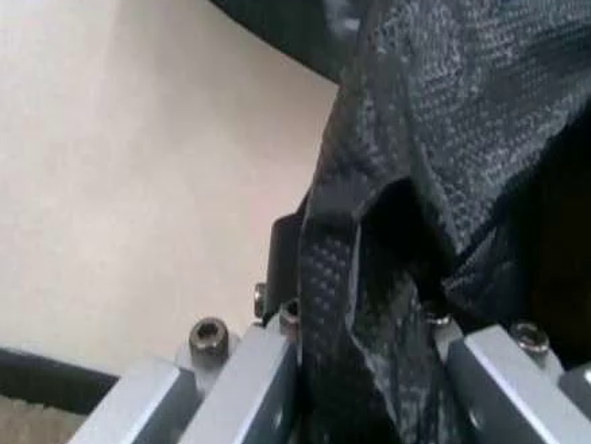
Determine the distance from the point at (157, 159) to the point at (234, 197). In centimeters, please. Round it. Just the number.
8
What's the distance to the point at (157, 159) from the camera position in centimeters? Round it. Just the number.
38
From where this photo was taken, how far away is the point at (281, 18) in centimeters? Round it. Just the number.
27
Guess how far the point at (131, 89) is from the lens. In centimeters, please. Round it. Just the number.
35
